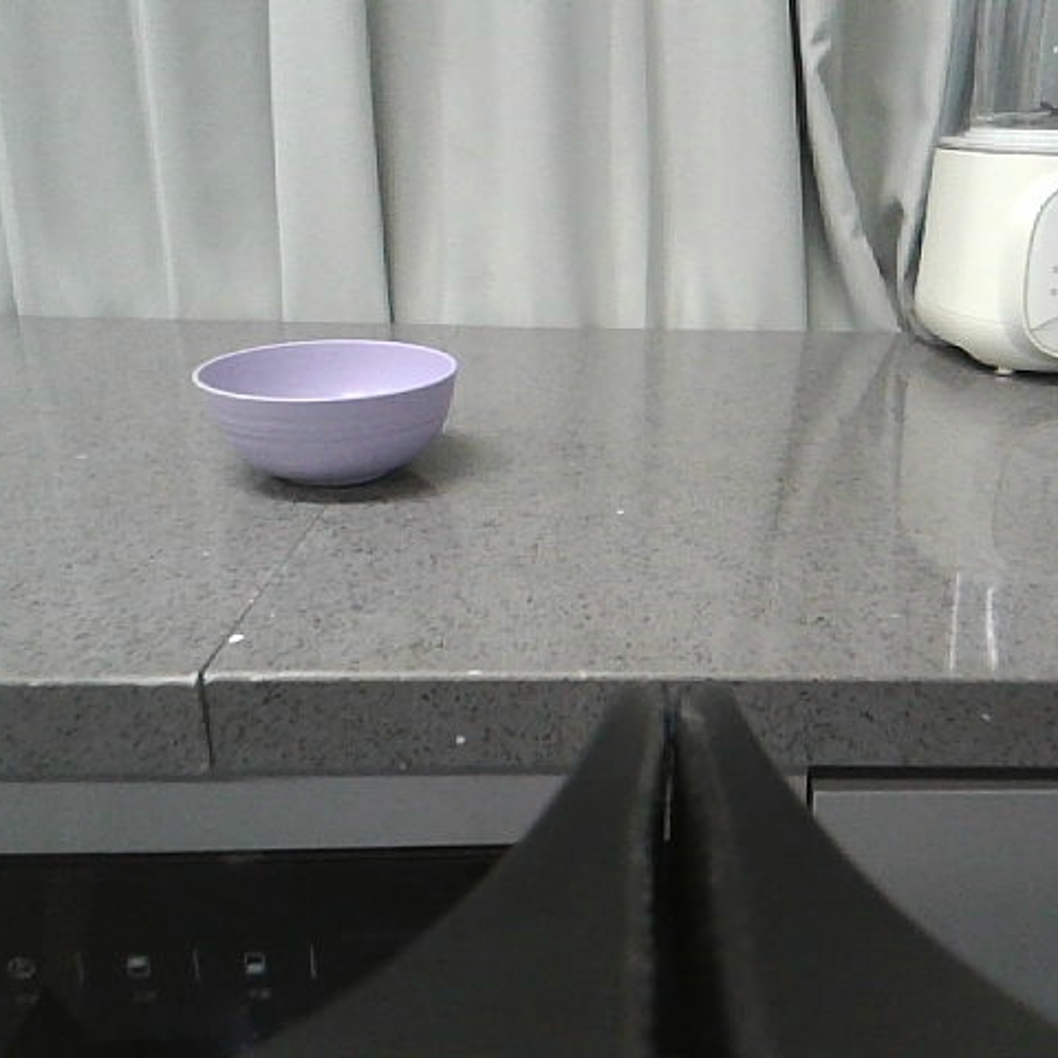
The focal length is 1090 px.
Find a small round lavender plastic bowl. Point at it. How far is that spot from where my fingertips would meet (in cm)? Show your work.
Where the fingertips would meet: pixel (676, 768), depth ≈ 12.0 cm
Small round lavender plastic bowl: pixel (340, 408), depth ≈ 53.2 cm
Ahead = object depth - fingertip depth = 53.2 - 12.0 = 41.2 cm
Right of the fingertips ≈ -16.2 cm
Down from the fingertips ≈ -7.2 cm
Total distance = sqrt(ahead^2 + right^2 + down^2) = sqrt(41.2^2 + (-16.2)^2 + (-7.2)^2) = 44.9 cm
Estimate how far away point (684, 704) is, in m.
0.11
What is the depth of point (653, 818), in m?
0.09
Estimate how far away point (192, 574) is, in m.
0.48
